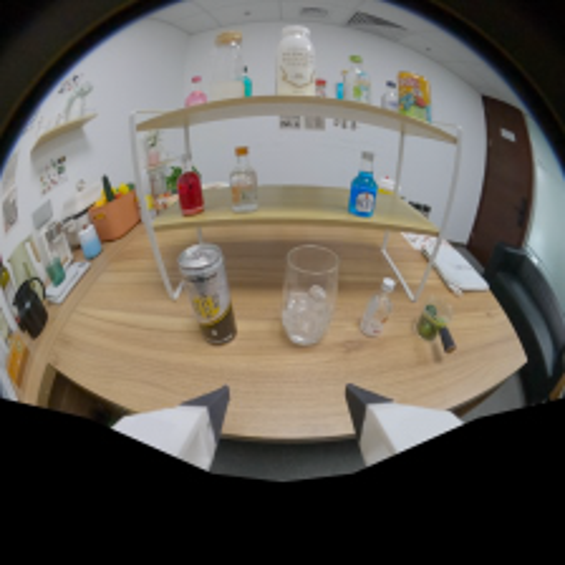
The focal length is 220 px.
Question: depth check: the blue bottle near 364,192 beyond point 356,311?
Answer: no

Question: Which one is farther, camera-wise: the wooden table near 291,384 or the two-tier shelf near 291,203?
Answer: two-tier shelf

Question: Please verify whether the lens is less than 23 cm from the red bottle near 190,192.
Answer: no

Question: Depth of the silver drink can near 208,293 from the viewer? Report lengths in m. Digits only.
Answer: 0.249

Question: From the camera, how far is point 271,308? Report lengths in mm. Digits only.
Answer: 379

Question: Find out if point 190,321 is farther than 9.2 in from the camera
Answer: yes

